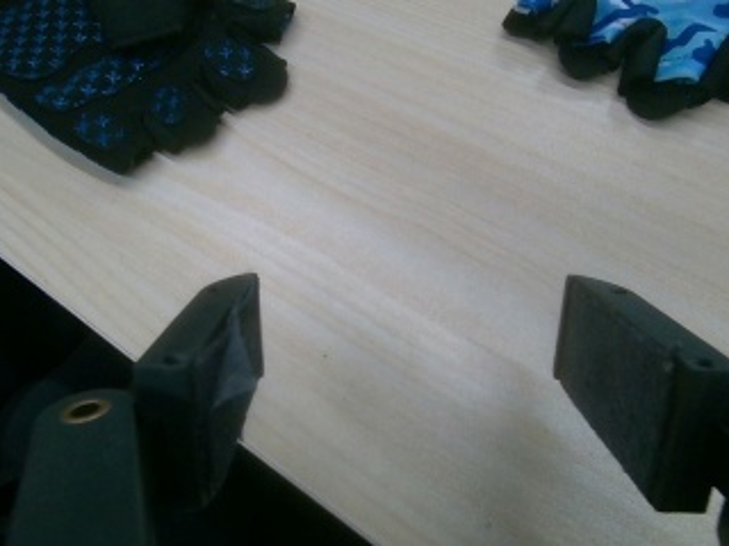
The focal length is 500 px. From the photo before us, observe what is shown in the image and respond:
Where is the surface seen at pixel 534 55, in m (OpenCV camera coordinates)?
(0.058, -0.074, 0.168)

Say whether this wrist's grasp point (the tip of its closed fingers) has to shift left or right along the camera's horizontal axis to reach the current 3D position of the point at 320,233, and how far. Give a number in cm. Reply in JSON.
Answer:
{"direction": "left", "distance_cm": 2.1}

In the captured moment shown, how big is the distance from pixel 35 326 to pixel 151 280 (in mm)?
215

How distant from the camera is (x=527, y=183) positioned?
146 millimetres

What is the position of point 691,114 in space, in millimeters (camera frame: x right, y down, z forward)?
(101, -49, 152)

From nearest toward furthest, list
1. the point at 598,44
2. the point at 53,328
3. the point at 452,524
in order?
the point at 452,524 → the point at 598,44 → the point at 53,328

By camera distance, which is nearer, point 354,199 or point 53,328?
point 354,199

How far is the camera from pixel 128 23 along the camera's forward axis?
0.571 ft

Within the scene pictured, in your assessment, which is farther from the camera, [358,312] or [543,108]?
[543,108]

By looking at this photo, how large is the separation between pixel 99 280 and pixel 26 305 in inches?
7.98

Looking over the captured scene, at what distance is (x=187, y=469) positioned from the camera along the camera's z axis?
6.3cm

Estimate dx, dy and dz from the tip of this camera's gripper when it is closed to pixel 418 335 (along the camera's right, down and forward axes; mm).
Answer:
(5, 10, 15)

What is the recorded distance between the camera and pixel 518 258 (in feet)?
0.444

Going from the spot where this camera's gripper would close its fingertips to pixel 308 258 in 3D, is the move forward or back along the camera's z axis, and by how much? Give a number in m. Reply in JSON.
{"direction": "forward", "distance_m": 0.028}

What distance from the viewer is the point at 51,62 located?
17.3cm

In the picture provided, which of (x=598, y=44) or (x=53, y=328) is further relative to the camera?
(x=53, y=328)

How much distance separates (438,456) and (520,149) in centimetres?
9.4

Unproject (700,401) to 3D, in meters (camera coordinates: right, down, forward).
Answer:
(0.043, 0.017, 0.063)

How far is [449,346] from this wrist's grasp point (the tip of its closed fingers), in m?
0.022

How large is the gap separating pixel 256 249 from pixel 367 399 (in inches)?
2.13

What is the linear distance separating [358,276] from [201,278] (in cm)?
4.5

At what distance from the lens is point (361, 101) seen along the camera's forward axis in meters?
0.165

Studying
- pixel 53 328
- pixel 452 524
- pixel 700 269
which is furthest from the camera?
pixel 53 328

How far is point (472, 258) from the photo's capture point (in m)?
0.136

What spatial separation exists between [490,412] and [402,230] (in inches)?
2.17

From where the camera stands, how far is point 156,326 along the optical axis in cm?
13.5

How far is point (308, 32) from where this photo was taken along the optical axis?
182 millimetres
